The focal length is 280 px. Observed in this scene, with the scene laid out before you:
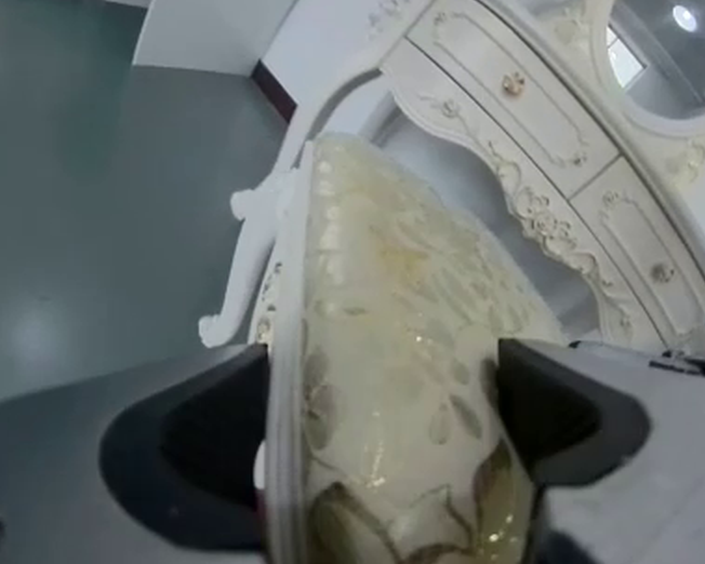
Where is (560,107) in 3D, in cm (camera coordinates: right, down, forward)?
(31.5, -25.0, 29.6)

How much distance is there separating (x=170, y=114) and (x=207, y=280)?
59.4 cm

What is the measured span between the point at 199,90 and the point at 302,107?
2.362 feet

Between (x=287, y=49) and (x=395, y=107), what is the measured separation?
0.71m

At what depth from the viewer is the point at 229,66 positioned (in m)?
0.99

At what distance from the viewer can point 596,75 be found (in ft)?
1.44

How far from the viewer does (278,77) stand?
3.476ft

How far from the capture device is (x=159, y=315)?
1.772 feet

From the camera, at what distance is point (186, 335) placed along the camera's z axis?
0.56 metres

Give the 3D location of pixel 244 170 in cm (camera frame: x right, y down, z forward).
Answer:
(-36.0, -34.6, 84.6)

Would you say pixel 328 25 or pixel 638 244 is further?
pixel 328 25

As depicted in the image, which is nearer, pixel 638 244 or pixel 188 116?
pixel 638 244

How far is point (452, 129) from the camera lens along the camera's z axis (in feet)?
1.27

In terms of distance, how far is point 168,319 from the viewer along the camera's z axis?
550 millimetres

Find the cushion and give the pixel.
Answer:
[395, 345]

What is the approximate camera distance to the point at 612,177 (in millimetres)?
309

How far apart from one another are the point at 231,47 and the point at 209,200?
0.79 meters

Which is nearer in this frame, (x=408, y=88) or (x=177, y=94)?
(x=408, y=88)
